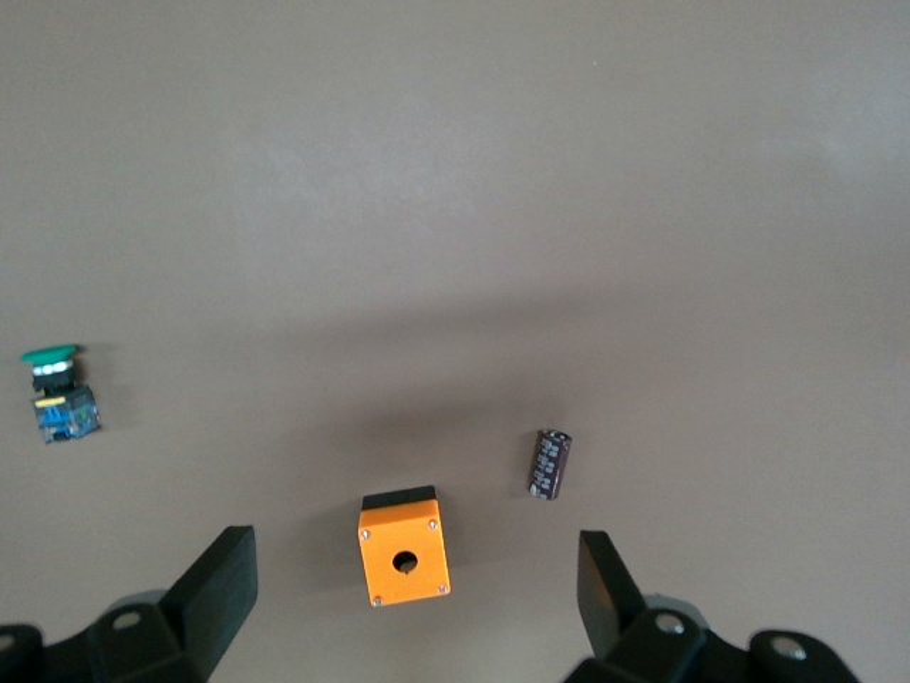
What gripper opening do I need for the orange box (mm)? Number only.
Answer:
73
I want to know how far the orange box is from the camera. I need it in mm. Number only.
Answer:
483
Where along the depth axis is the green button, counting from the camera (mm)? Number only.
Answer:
454
